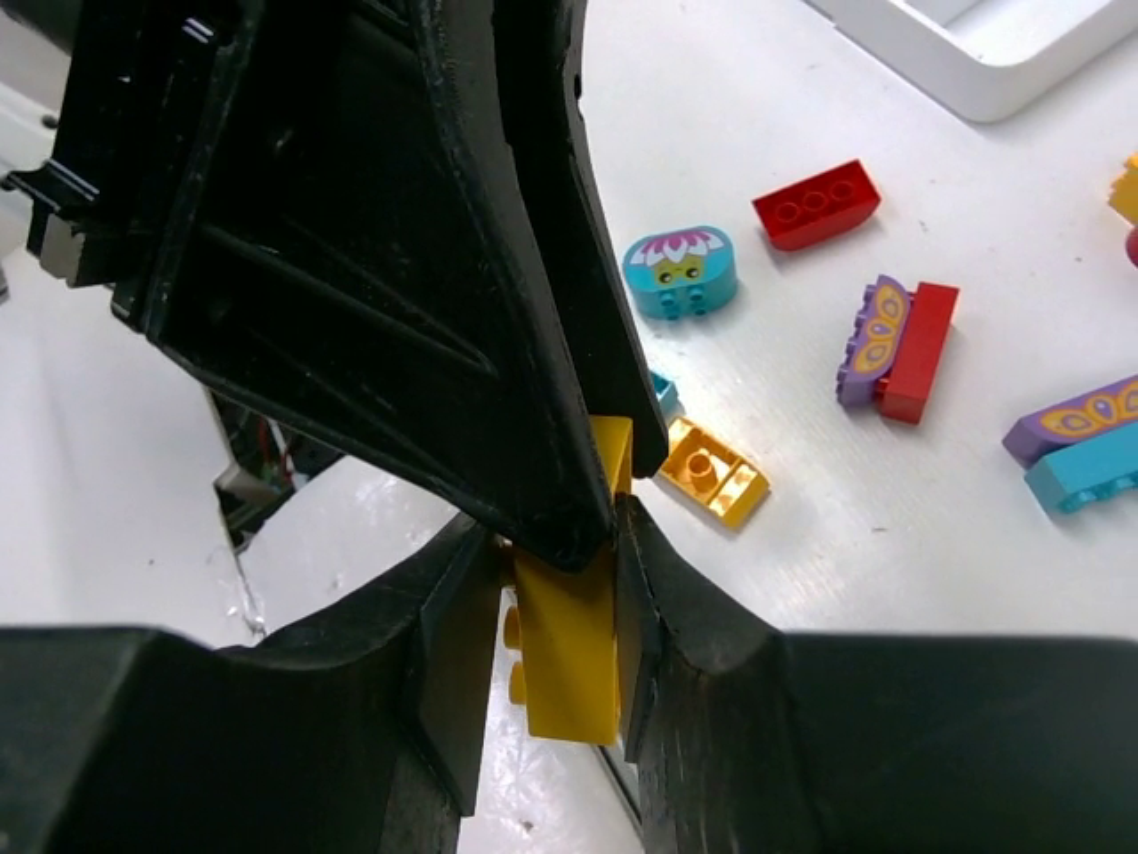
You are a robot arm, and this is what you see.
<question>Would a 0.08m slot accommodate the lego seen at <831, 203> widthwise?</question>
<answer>Yes.</answer>
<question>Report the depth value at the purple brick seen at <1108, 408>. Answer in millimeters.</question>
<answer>Roughly 301mm.</answer>
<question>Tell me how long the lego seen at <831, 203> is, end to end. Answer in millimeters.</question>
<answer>Roughly 62mm.</answer>
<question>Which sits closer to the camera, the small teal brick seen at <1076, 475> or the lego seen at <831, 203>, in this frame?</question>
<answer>The small teal brick.</answer>
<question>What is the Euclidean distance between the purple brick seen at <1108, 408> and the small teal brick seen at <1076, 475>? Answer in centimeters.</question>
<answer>Roughly 3cm.</answer>
